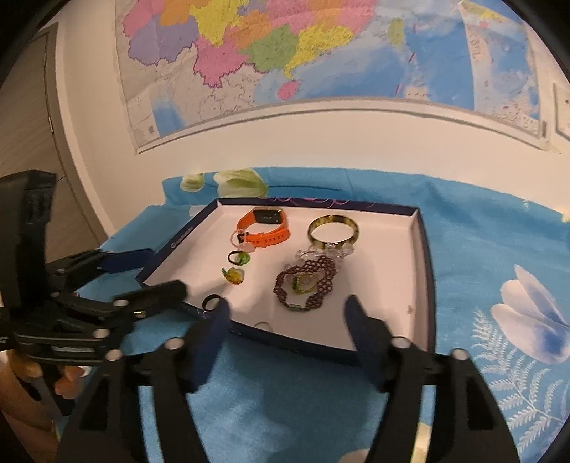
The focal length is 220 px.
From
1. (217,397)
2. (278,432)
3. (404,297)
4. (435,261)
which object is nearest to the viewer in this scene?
(278,432)

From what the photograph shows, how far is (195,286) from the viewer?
0.230m

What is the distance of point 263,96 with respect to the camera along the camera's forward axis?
0.289 m

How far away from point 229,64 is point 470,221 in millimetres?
456

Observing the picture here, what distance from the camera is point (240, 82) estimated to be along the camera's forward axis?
0.931 ft

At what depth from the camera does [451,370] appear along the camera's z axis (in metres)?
0.051

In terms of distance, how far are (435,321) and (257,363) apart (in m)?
0.137

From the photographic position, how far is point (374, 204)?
248 mm

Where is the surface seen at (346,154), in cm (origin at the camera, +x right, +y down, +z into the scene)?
(9.1, -14.0, 30.3)

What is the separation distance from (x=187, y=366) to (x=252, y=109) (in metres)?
0.370

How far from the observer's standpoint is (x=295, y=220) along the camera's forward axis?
0.291 metres

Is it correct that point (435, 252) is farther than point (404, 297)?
Yes

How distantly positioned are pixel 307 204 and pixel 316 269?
0.110 meters

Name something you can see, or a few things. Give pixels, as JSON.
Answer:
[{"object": "maroon bracelet", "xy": [306, 285]}, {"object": "coloured map", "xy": [285, 53]}, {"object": "blue flowered cloth", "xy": [480, 249]}]

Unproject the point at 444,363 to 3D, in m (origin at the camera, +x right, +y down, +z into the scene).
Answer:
(0.062, 0.046, 0.059)

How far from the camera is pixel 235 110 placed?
323mm

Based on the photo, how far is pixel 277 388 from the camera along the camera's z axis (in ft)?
0.445

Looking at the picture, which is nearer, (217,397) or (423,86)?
(217,397)
